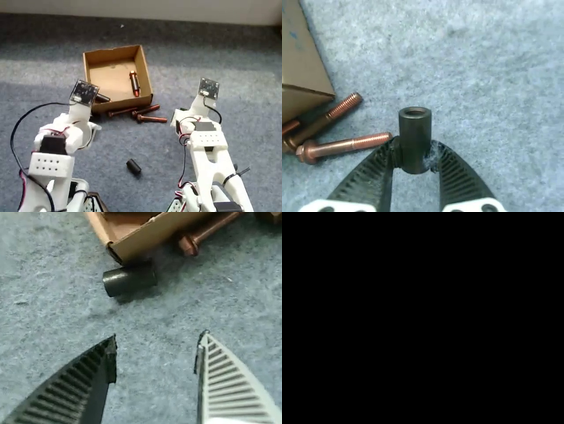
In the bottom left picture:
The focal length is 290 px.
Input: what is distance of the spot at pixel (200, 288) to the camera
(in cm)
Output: Roughly 19.8 centimeters from the viewpoint.
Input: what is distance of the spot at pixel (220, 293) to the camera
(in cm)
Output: Roughly 19.7 centimeters from the viewpoint.
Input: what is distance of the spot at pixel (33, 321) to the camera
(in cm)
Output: Roughly 21.3 centimeters from the viewpoint.
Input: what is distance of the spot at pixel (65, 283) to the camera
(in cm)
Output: Roughly 21.1 centimeters from the viewpoint.
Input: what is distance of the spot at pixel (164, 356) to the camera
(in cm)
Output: Roughly 20.0 centimeters from the viewpoint.
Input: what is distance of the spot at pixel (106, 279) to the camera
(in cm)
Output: Roughly 19.1 centimeters from the viewpoint.
